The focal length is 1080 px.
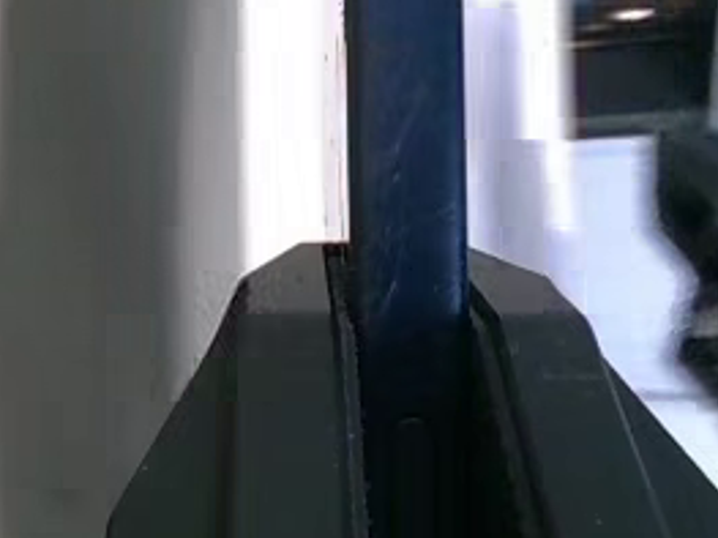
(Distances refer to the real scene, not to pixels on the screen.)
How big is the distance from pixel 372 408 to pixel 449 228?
14 mm

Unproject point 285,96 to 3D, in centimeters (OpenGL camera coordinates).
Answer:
(-1.5, 3.4, -21.3)

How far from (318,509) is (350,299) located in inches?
0.84

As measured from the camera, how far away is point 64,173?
0.431ft

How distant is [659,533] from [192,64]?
12.6 cm

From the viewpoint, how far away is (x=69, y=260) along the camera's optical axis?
0.132 meters

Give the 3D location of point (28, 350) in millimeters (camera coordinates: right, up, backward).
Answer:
(-38, -9, -123)

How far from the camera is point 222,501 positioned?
2.59 inches

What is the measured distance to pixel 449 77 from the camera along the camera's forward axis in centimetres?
8.2

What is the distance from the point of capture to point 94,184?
5.46 inches

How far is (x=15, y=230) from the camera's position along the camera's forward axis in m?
0.120

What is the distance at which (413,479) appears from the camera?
0.258ft

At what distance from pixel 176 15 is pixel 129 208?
36 millimetres

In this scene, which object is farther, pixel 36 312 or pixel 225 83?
pixel 225 83

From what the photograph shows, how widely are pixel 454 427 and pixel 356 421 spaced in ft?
0.038

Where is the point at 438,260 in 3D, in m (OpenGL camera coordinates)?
(0.006, 0.001, -0.080)

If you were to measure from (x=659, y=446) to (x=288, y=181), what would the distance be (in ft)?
0.484

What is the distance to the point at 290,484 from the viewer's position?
0.211ft

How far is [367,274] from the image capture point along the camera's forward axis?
8.0cm
